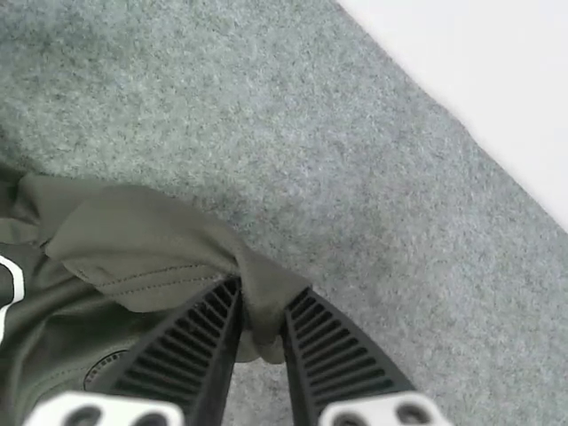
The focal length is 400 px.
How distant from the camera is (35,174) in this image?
227mm

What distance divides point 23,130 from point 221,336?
0.661 ft

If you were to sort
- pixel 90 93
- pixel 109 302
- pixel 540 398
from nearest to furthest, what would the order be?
pixel 109 302, pixel 90 93, pixel 540 398

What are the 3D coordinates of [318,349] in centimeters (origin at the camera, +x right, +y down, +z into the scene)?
(0.6, 3.3, 9.8)

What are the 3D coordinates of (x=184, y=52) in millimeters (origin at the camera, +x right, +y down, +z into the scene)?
(-72, -107, 268)

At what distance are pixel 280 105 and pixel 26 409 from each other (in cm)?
23.6

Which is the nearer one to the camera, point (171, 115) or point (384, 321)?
point (171, 115)

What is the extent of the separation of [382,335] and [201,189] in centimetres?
17.2

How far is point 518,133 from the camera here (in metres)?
0.330

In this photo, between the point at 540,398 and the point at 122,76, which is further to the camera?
the point at 540,398

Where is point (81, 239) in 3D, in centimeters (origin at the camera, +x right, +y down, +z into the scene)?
(-10.3, 1.2, 19.5)

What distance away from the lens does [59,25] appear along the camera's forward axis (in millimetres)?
240

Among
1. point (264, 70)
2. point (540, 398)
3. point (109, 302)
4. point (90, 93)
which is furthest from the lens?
point (540, 398)

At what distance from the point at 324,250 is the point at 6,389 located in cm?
20.0

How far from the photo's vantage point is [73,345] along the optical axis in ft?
0.686

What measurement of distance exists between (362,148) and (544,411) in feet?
0.945

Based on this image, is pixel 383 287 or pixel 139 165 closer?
pixel 139 165

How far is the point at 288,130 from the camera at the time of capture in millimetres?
290

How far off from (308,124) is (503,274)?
219mm

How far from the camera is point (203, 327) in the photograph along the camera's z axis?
0.344 ft

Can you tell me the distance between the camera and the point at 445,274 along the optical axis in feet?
1.087

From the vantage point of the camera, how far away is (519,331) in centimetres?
35.5

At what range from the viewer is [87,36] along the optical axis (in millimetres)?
246
